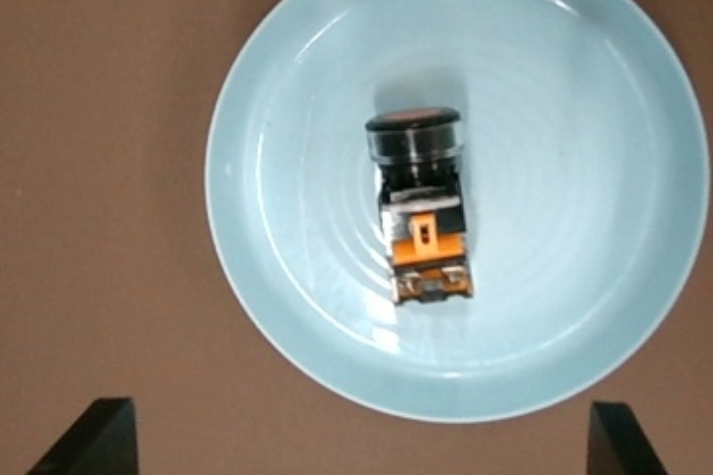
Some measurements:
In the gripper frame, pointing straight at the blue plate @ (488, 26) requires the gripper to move up.
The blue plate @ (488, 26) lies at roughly 28.4 cm from the camera.
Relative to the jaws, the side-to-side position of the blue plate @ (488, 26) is 3.8 cm right.
